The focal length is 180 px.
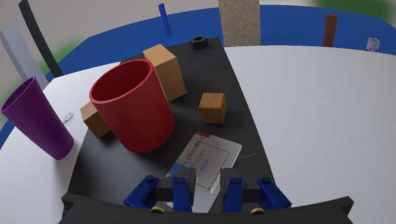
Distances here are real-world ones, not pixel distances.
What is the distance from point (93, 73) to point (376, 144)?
0.54 metres

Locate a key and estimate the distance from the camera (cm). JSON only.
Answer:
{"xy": [68, 117], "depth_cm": 27.7}

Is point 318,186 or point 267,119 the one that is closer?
point 318,186

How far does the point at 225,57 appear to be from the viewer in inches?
12.34

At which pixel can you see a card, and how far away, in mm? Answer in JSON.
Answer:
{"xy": [207, 165], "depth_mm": 171}

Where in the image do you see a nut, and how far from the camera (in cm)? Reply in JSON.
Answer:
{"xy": [199, 43], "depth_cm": 34.5}

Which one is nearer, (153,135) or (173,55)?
(153,135)

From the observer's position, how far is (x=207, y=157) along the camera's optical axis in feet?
0.58

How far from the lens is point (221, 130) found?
7.85 inches

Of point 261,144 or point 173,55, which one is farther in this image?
point 173,55

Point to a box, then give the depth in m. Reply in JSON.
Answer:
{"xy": [166, 71], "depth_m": 0.223}

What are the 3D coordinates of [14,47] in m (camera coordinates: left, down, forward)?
(2.124, -0.738, 1.277)

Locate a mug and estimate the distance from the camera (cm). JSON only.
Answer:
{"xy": [135, 108], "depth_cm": 15.8}

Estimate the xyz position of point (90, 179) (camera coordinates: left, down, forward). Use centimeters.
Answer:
(12.7, 7.8, 18.2)

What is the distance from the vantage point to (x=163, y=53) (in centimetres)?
23.3

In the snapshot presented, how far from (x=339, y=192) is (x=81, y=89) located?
46.8cm

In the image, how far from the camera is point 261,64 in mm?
278

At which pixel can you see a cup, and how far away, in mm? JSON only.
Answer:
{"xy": [38, 119], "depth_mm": 167}

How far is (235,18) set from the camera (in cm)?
138.4

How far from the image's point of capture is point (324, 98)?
0.658ft

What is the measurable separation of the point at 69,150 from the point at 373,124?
41.1 centimetres

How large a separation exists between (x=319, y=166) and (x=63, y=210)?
0.28 meters

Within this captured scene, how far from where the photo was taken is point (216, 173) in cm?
16.3
